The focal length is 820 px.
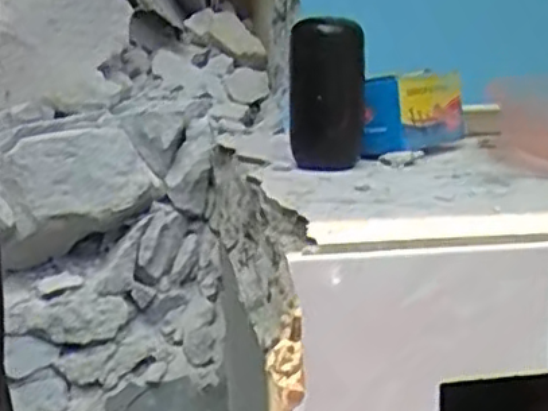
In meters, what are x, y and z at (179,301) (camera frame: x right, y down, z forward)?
(-0.114, 0.116, 1.000)

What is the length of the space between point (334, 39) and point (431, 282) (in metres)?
0.292

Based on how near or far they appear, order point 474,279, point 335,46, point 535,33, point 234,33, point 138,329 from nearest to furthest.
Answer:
1. point 474,279
2. point 335,46
3. point 535,33
4. point 138,329
5. point 234,33

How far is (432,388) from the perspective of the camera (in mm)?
498

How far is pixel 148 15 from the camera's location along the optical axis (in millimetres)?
1233

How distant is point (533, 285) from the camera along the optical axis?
1.617ft

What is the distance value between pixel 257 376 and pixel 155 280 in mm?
167

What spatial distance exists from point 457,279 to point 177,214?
558 mm

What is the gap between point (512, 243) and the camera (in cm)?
49.5

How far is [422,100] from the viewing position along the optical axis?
777 millimetres

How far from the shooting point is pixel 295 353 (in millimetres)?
515

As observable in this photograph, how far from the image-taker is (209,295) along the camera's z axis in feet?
3.277

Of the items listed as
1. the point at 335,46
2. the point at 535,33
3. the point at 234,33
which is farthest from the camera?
the point at 234,33

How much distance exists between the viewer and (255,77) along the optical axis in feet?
3.603

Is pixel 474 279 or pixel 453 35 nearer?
pixel 474 279

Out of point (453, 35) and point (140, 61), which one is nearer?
point (453, 35)

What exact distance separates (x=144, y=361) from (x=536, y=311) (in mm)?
597

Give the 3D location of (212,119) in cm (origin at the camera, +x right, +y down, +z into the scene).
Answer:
(-7.6, -10.7, 102.2)

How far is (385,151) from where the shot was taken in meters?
0.756

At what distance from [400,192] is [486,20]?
46.2cm

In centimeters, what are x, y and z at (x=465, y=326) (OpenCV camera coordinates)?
(11.4, 7.2, 48.5)

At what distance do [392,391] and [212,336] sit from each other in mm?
525

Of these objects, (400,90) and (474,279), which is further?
(400,90)
